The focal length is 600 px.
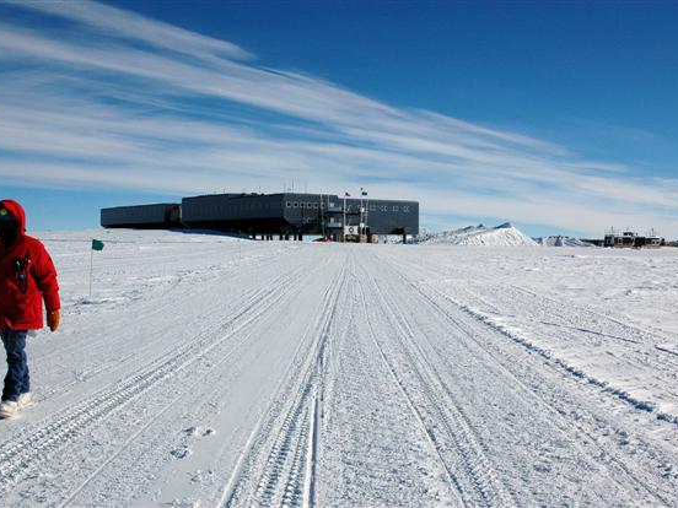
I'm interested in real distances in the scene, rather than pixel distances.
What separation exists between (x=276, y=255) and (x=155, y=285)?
15793mm

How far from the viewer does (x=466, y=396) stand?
19.4ft

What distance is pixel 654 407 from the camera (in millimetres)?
5679

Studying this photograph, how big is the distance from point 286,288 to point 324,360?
8.09m

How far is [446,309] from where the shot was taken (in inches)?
480

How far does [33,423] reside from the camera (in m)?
4.99

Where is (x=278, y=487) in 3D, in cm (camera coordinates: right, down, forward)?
(-39, 149, 381)

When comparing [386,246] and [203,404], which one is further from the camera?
[386,246]

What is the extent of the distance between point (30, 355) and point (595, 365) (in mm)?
7181

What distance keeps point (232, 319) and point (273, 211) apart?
69.9m

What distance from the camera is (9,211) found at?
5082mm

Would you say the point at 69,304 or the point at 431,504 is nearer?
the point at 431,504

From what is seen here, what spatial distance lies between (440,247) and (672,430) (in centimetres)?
5247

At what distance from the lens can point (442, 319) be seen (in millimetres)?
10844

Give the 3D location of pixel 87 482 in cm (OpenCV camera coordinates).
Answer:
(-163, 148, 389)

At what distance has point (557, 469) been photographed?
13.8 feet

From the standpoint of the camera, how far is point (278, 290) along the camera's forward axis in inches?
599

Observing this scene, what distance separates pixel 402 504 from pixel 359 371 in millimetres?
3293

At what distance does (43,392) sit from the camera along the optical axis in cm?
597

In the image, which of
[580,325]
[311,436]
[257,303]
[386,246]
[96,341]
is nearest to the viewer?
[311,436]

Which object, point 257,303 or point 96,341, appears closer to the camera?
point 96,341

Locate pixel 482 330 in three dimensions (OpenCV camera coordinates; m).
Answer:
(2.34, 1.26, 9.83)

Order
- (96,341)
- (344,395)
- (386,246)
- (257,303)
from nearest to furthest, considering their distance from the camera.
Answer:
(344,395) → (96,341) → (257,303) → (386,246)
